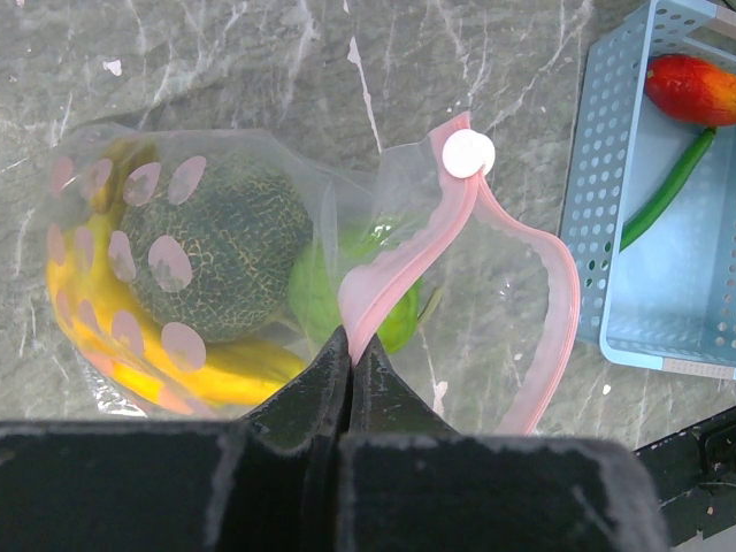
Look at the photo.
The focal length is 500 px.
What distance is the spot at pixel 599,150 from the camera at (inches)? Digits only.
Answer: 16.3
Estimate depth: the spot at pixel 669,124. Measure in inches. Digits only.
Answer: 18.9
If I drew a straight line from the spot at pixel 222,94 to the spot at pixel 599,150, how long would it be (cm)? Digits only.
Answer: 31.0
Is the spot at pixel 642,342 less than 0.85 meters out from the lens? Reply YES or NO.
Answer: YES.
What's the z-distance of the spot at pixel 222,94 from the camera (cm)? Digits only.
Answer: 37.5
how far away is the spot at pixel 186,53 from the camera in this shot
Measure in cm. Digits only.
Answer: 36.8
